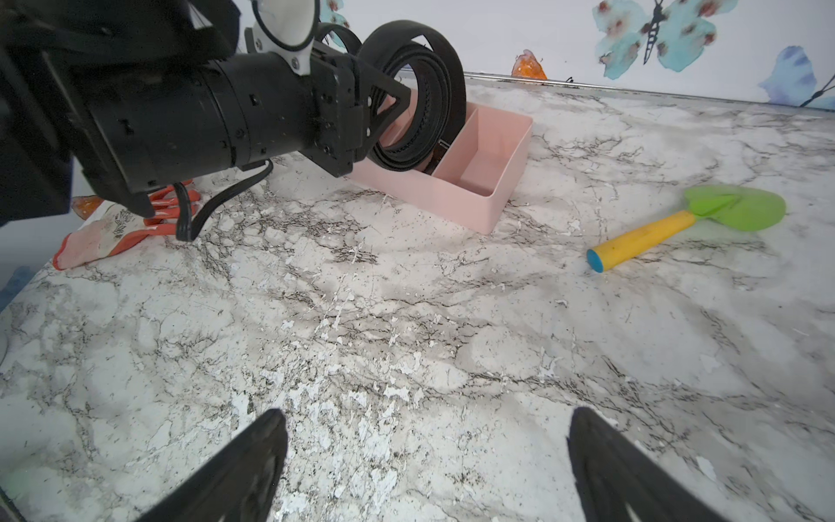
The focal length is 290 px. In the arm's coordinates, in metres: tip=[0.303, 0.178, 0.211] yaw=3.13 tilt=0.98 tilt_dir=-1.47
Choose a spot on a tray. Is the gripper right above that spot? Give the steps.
Tray: pixel (479, 181)
Going straight down, the gripper lands at: (457, 431)
Offset right in the picture ≈ 0.046 m
Offset up in the picture ≈ 0.272 m
Picture right, in the arm's axes = (cos(yaw), sin(yaw)) = (cos(3.13), sin(3.13)) = (-1.000, 0.012)
Picture up, in the arm's axes = (-sin(yaw), cos(yaw)) = (-0.012, -1.000)
Move = offset right · picture right + offset up · picture up = 0.046 · (-1.000, 0.012) + 0.272 · (-0.012, -1.000) = (-0.049, -0.271) m
Goal = tip + move = (0.303, 0.178) + (-0.049, -0.271) = (0.254, -0.093) m
Length of the move = √((-0.049)² + (-0.271)²) = 0.275 m
Lined up (within 0.02 m)? 0.275 ≥ 0.02, so no
